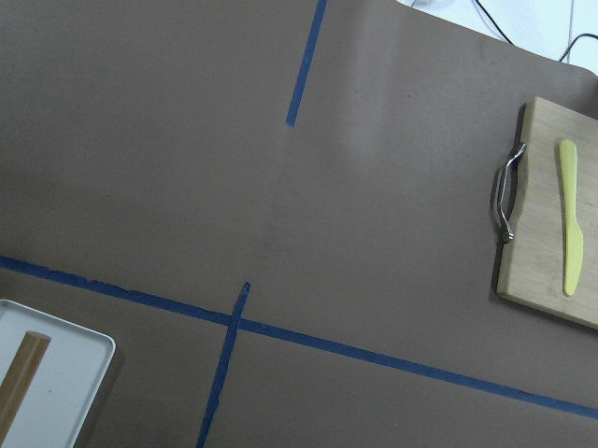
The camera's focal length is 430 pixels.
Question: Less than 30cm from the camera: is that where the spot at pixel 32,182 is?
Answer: No

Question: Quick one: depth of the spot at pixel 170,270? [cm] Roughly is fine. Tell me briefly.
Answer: Roughly 40cm from the viewpoint.

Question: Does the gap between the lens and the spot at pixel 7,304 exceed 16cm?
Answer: Yes

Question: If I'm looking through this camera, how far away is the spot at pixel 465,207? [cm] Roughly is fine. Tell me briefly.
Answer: Estimated at 47cm.

